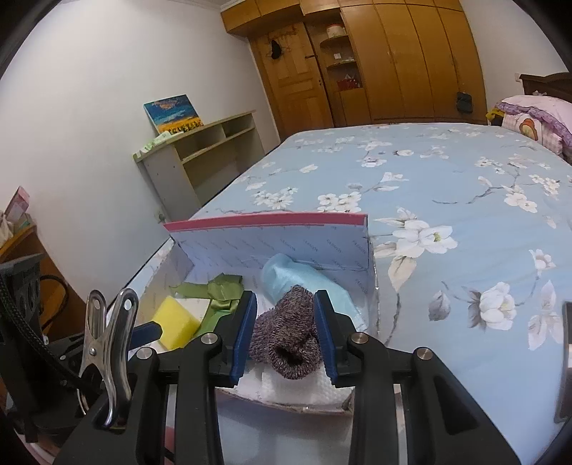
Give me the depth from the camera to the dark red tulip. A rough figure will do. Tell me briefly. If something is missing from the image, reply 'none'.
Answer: none
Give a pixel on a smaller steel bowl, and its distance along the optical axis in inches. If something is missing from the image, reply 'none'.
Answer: none
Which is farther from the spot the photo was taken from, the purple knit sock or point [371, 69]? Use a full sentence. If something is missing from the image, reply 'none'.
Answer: Of the two, the purple knit sock and point [371, 69], the farther is point [371, 69].
